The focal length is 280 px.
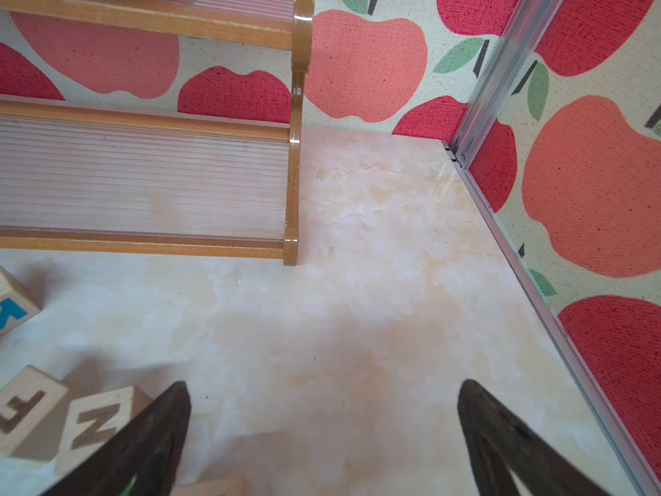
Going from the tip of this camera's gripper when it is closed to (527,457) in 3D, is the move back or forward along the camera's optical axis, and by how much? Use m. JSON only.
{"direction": "back", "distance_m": 0.032}

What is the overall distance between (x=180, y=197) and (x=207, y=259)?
82mm

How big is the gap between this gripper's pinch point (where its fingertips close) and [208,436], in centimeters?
11.3

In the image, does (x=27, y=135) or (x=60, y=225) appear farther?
(x=27, y=135)

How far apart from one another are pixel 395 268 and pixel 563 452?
0.531 ft

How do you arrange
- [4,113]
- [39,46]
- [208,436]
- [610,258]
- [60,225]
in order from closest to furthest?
[208,436]
[60,225]
[610,258]
[4,113]
[39,46]

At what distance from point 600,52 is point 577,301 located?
240 millimetres

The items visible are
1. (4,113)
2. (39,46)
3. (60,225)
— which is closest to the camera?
(60,225)

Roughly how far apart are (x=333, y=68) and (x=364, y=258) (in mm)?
284

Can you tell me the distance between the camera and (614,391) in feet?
0.901

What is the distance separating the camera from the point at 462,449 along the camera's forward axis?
185 mm

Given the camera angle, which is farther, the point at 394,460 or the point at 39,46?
the point at 39,46

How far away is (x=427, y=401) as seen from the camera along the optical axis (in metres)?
0.200

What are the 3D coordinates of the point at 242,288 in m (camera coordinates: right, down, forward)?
(-0.073, 0.031, 0.228)

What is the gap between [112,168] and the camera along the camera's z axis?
0.286 meters

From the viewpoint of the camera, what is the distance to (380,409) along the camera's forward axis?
19.1cm

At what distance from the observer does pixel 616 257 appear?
0.272m

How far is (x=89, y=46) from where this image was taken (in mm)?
346

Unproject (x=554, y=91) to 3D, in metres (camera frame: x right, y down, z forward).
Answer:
(0.267, -0.174, 0.336)

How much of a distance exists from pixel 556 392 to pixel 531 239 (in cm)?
20.3

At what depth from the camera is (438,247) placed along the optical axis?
0.296m

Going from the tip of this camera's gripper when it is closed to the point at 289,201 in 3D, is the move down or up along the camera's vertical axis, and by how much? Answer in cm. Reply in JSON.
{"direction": "up", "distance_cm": 8.6}

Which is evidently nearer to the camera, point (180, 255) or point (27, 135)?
point (180, 255)

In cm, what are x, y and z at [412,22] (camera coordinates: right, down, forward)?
(10.9, -28.0, 36.6)

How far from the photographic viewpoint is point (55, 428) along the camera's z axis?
0.465 feet

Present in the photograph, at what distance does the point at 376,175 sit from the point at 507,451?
1.041ft

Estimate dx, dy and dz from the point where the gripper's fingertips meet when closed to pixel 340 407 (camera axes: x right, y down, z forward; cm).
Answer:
(0.9, 5.1, 9.1)
